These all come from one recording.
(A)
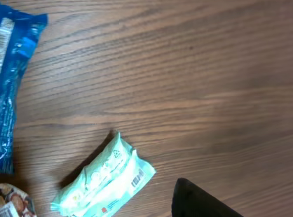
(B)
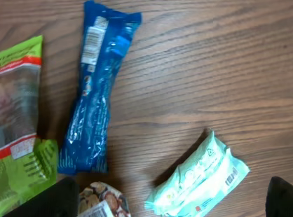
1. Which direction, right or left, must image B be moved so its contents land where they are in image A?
left
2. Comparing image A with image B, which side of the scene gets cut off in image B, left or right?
right
